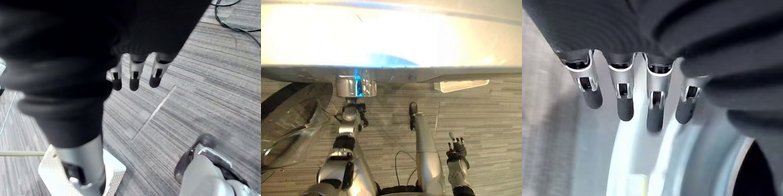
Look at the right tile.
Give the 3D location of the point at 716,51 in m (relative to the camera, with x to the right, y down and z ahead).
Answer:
(0.020, -0.015, 0.064)

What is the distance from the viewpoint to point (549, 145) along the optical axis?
385 mm

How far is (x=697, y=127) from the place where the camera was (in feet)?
0.648

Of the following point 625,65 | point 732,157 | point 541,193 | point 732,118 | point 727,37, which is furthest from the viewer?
point 541,193

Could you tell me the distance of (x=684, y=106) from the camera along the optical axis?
147 millimetres

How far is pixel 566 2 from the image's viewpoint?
0.221 ft

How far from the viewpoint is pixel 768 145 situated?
0.263 feet

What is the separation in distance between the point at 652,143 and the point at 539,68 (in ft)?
1.025

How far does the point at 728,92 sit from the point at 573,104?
403 millimetres

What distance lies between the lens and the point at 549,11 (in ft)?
0.236

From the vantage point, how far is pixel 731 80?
71 mm

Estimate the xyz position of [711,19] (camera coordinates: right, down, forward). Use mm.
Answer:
(16, -21, 55)

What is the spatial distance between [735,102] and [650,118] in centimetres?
11.4

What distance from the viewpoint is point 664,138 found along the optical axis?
211 mm

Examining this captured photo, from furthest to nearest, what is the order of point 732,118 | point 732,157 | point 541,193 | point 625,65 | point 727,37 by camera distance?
point 541,193 > point 732,157 > point 625,65 > point 732,118 > point 727,37

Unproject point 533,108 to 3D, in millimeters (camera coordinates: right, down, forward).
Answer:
(-224, 21, 390)

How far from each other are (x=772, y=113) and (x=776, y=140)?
15mm

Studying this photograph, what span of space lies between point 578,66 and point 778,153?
0.122 m

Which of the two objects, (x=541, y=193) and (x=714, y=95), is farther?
(x=541, y=193)

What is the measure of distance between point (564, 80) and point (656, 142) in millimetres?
296

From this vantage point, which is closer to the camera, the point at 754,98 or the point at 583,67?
the point at 754,98

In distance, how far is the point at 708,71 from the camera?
0.227ft

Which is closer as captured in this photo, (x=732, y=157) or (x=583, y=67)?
(x=583, y=67)
